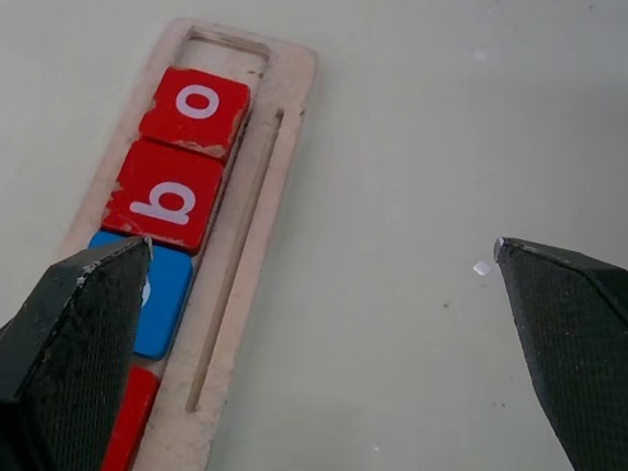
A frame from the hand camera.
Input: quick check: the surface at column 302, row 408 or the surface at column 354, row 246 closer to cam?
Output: The surface at column 302, row 408.
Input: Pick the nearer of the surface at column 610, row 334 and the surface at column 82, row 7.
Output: The surface at column 610, row 334.
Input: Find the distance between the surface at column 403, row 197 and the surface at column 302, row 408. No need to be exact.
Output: 3 inches.
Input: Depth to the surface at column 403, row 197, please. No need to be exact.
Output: 7 inches.
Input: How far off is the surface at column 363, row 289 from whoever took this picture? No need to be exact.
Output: 6 inches.
